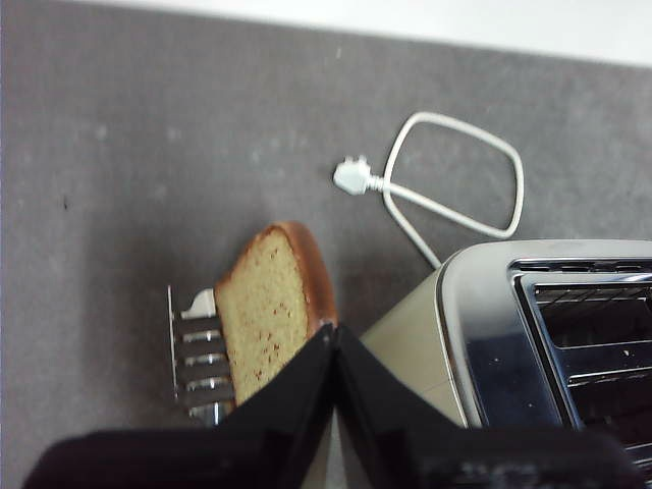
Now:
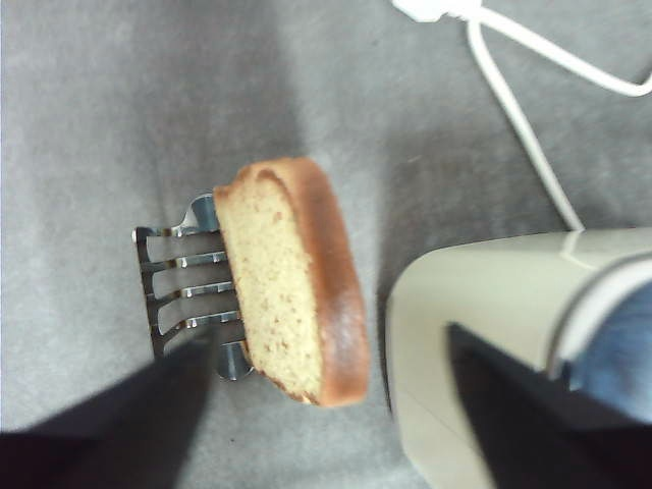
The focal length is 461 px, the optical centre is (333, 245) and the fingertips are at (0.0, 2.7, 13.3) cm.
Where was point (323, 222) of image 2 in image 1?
[310, 251]
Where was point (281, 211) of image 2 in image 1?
[279, 245]
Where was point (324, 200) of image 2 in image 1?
[310, 242]
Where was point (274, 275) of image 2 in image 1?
[270, 300]
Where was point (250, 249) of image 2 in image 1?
[247, 301]
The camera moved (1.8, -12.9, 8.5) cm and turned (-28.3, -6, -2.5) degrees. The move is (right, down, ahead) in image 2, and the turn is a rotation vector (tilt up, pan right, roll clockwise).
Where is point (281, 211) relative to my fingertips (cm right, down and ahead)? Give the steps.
Match in image 1: (279, 245)
Lens distortion: small
Corrected for the turn = (279, 245) rotated by (28.3, 6, 2.5) degrees = (330, -4)
Disparity in y = -4 - 211 = -215 px
Pixels from centre = -4 - 245 = -249 px
Depth = (focal length · move down - pixels from centre · move ahead) / disparity = (461 · (-12.9) - (-249) · 8.5) / (-215) = (-5946.9 - (-2116.5)) / (-215) = -3830.4 / (-215) = 17.8 cm
Right of the camera = (x - centre x) · depth / focal length = (281 - 333) · 17.8 / 461 = -2.0 cm
Down from the camera = (y - centre y) · depth / focal length = (211 - 245) · 17.8 / 461 = -1.3 cm
Offset = (right, down, depth) - fingertips = (-2.0, -1.3, 17.8) - (0.0, 2.7, 13.3) = (-2.0, -4.0, 4.5) cm
Between the fingers? no
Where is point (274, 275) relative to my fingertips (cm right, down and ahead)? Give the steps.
Match in image 1: (270, 300)
Lens distortion: small
Corrected for the turn = (270, 300) rotated by (28.3, 6, 2.5) degrees = (320, 62)
Disparity in y = 62 - 275 = -213 px
Pixels from centre = 62 - 245 = -183 px
Depth = (focal length · move down - pixels from centre · move ahead) / disparity = (461 · (-12.9) - (-183) · 8.5) / (-213) = (-5946.9 - (-1555.5)) / (-213) = -4391.4 / (-213) = 20.6 cm
Right of the camera = (x - centre x) · depth / focal length = (274 - 333) · 20.6 / 461 = -2.6 cm
Down from the camera = (y - centre y) · depth / focal length = (275 - 245) · 20.6 / 461 = 1.3 cm
Offset = (right, down, depth) - fingertips = (-2.6, 1.3, 20.6) - (0.0, 2.7, 13.3) = (-2.6, -1.4, 7.3) cm
Between the fingers? no
